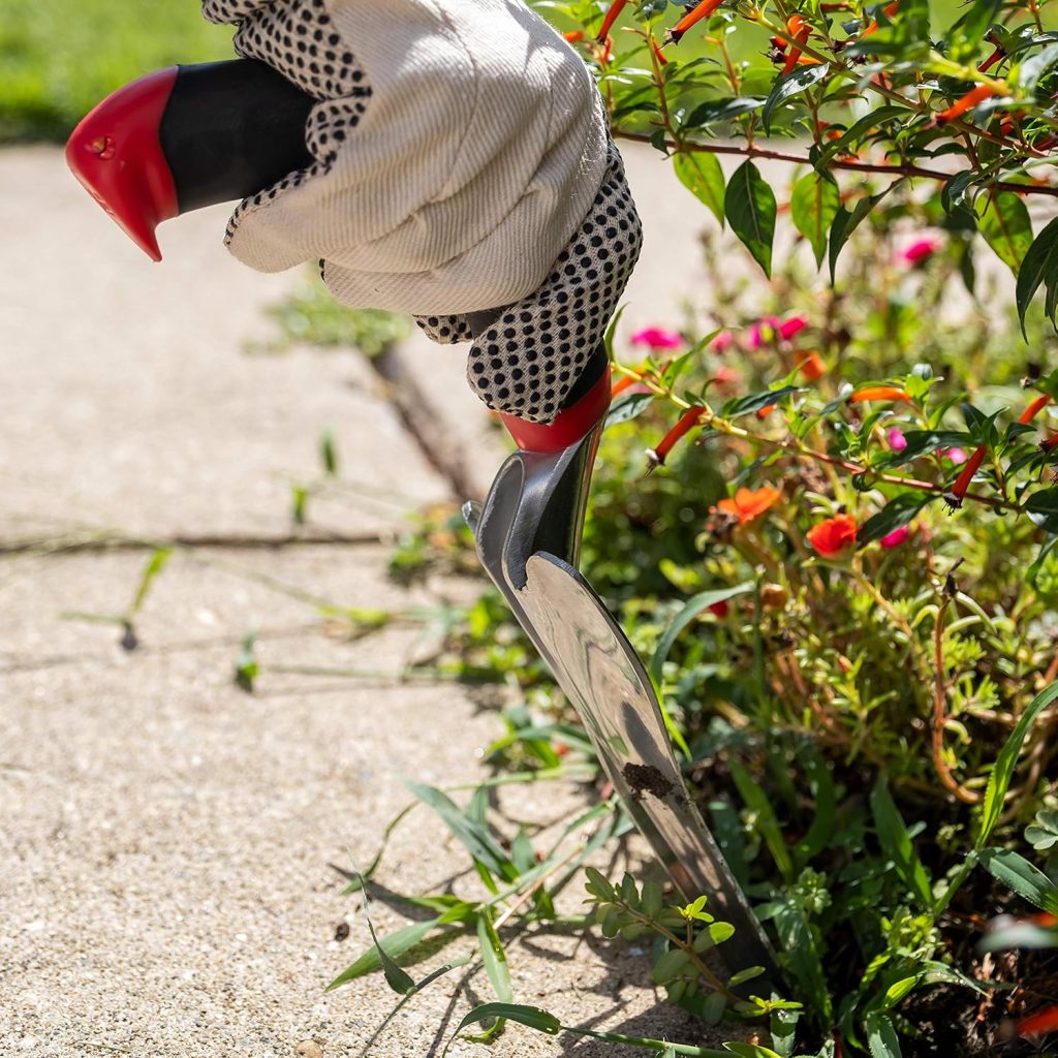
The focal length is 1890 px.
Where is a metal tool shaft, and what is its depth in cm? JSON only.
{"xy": [602, 674], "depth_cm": 54.0}
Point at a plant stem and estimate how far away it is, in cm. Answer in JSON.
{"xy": [942, 714], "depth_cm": 59.6}
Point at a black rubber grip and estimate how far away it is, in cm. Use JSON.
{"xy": [231, 131], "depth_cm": 48.4}
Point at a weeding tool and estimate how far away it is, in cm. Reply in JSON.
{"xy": [524, 497], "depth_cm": 53.8}
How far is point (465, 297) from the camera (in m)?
0.50
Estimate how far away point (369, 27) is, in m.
0.47
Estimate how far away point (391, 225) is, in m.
0.48
